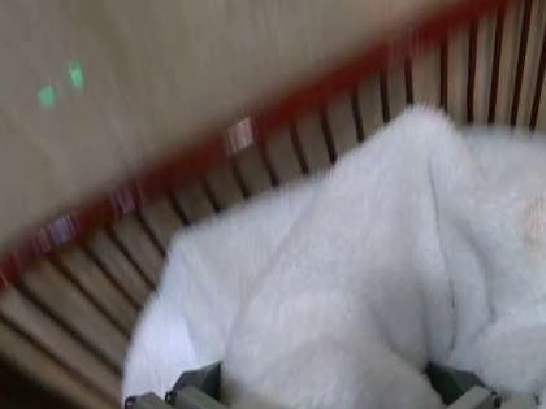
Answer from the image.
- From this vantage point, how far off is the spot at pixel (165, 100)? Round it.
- 24 cm.
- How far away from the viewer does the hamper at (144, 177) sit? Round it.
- 24 cm.
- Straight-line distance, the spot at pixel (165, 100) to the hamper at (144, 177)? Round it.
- 3 cm.
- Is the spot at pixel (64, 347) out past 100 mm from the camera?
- Yep.
